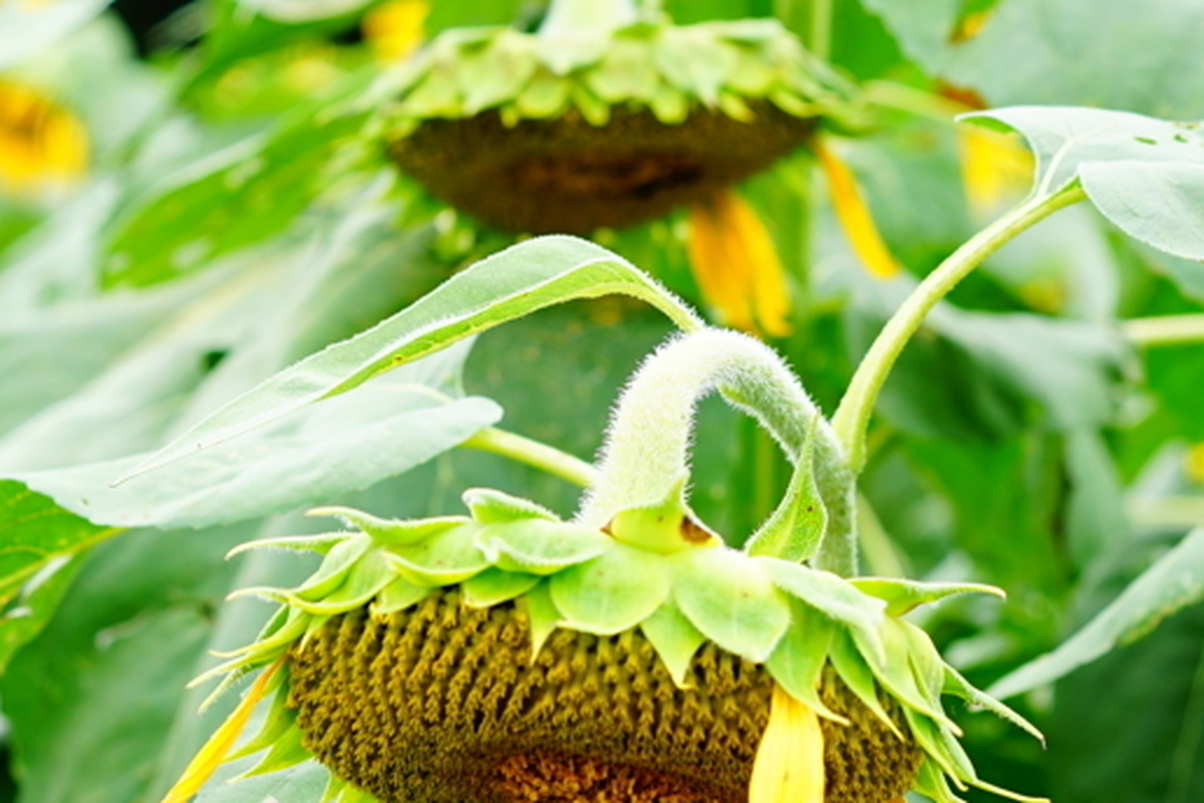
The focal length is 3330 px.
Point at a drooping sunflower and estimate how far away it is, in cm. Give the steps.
Location: (624, 127)
Edge pixels: (390, 71), (864, 199)
Span in pixels = √((864 - 390)² + (199 - 71)²) = 491 px
Real span ≈ 15.8 cm
Depth = focal length · real span / span in pixels = 3330 · 15.8 / 491 = 107.2 cm
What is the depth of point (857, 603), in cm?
76.4
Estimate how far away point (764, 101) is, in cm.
106.2
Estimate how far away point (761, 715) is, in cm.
76.3
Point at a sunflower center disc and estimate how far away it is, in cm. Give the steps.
Location: (561, 736)
Edge pixels: (288, 692), (904, 787)
Span in pixels = √((904 - 288)² + (787 - 692)²) = 623 px
Real span ≈ 14.6 cm
Depth = focal length · real span / span in pixels = 3330 · 14.6 / 623 = 78.0 cm
